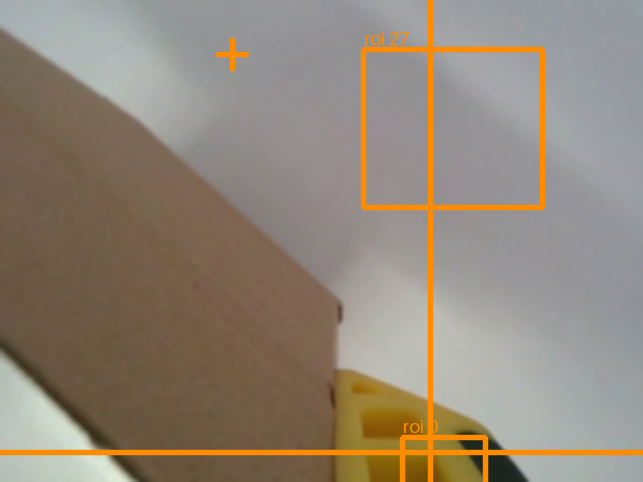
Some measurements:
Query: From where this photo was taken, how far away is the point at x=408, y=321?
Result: around 245 millimetres
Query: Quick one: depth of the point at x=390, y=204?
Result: around 256 millimetres
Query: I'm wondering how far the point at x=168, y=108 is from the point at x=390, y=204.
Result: around 160 millimetres
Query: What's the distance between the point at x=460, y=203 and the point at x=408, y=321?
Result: around 85 millimetres
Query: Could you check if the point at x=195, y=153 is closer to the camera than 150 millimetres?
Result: nope
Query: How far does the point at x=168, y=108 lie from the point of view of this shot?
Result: around 260 millimetres
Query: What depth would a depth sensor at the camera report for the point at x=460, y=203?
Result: around 258 millimetres
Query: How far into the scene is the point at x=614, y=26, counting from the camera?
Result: around 283 millimetres
